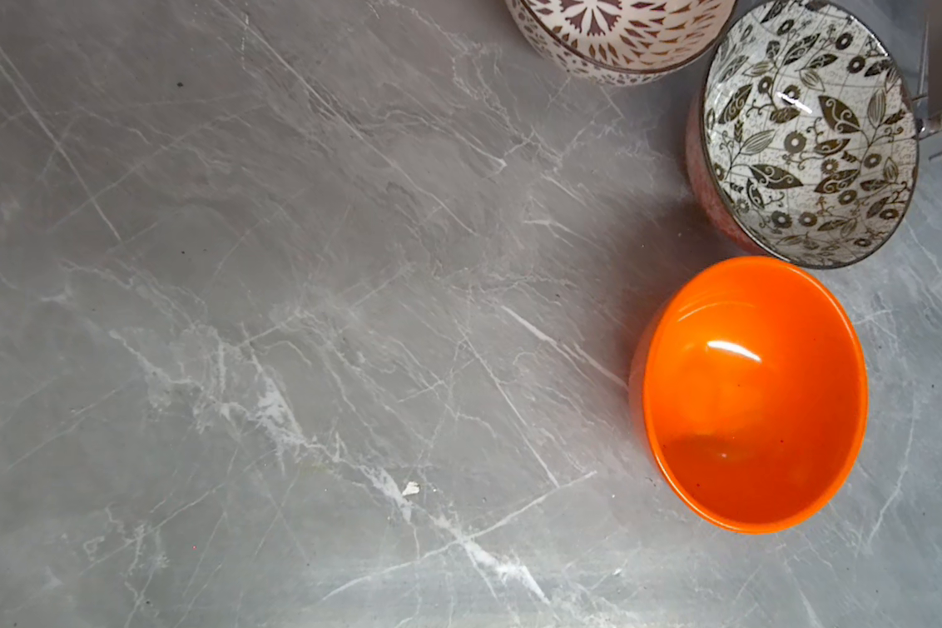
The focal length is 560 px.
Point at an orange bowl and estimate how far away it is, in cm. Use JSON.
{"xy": [749, 373], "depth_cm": 28.0}
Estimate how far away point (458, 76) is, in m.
0.27
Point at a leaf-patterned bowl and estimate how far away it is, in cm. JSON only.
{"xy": [799, 130], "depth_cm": 30.2}
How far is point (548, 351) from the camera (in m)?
0.28
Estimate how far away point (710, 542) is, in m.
0.30
